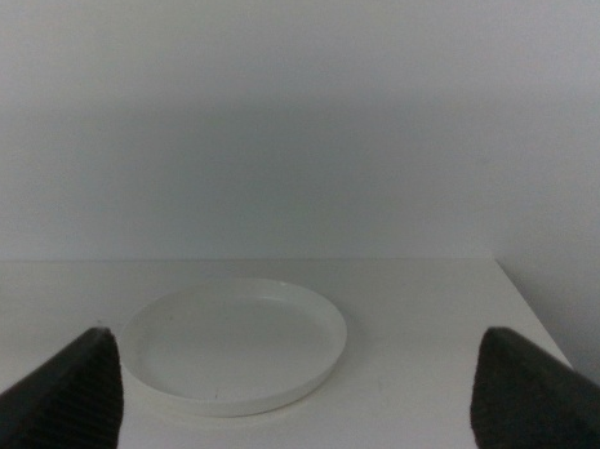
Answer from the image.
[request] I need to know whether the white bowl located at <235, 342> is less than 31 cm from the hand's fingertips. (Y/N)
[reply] N.
